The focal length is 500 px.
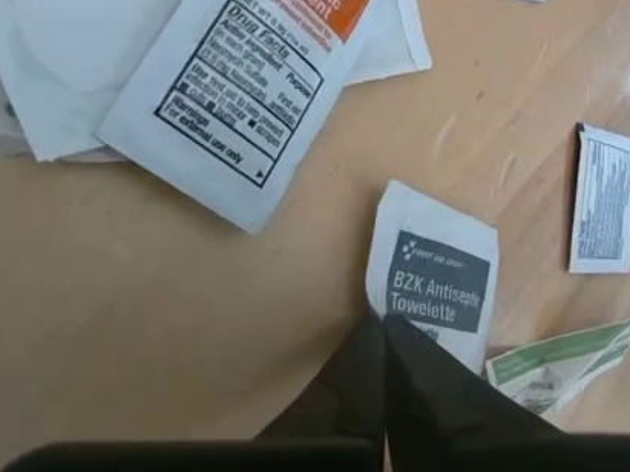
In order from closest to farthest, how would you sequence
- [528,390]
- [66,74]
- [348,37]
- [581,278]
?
[66,74]
[348,37]
[528,390]
[581,278]

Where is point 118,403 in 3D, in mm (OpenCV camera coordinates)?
(-33, 28, 83)

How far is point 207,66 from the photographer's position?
83 millimetres

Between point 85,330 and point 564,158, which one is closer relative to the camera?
point 85,330

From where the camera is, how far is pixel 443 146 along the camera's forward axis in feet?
0.407

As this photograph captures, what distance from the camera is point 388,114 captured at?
11.3 centimetres

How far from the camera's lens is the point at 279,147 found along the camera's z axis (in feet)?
0.295

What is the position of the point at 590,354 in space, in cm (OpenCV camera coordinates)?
(8.9, 3.8, 15.4)

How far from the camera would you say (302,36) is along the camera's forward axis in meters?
0.091

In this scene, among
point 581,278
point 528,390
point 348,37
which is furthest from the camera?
point 581,278

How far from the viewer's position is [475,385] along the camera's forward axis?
70 millimetres

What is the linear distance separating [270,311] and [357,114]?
0.152 ft

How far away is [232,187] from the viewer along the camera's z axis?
0.086m

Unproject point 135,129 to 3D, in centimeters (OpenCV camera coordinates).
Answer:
(-2.7, -1.6, 7.7)

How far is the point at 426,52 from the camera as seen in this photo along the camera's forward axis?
0.118 meters

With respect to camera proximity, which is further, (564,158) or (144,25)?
(564,158)

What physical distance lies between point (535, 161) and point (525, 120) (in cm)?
1.3

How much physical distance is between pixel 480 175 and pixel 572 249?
53 millimetres

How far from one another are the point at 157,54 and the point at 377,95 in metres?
0.051

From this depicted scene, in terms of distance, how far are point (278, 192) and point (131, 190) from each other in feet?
0.082

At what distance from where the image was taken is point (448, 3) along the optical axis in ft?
0.402

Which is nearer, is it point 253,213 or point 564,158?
point 253,213

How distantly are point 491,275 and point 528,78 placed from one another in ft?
0.195
